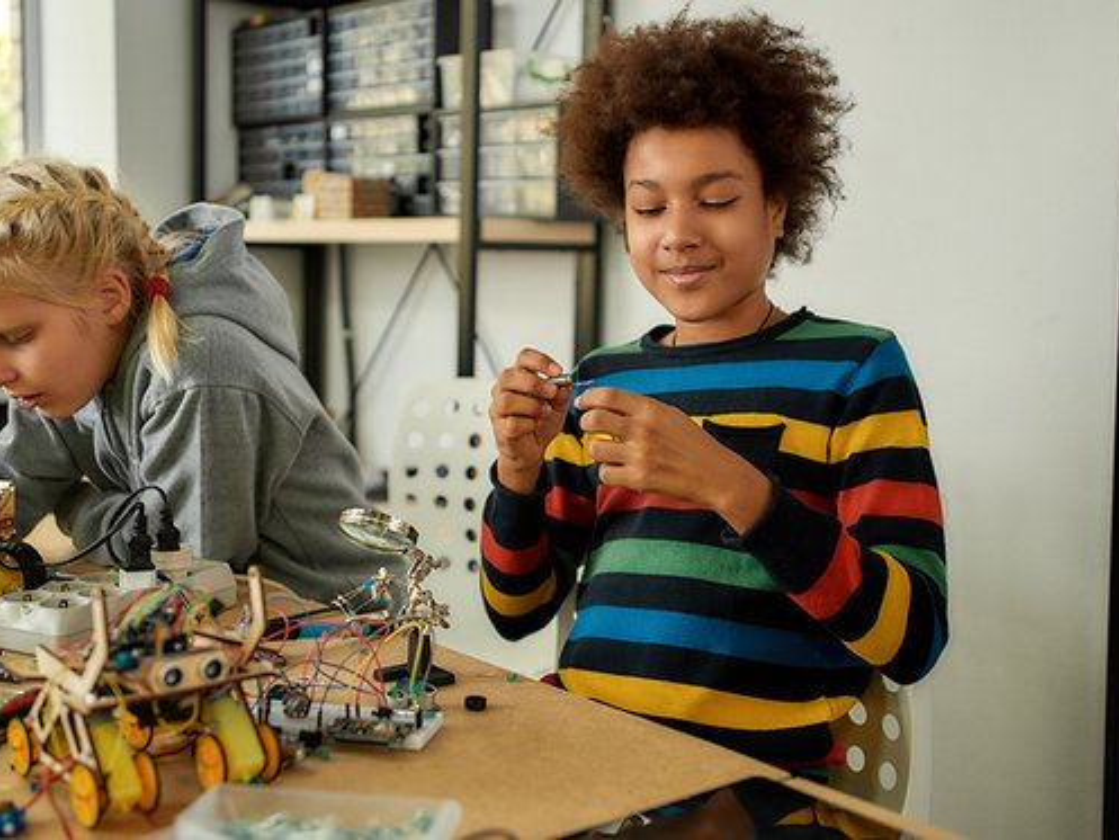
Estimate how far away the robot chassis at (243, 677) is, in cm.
74.1
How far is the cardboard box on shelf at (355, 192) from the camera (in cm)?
283.2
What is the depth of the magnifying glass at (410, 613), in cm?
97.5
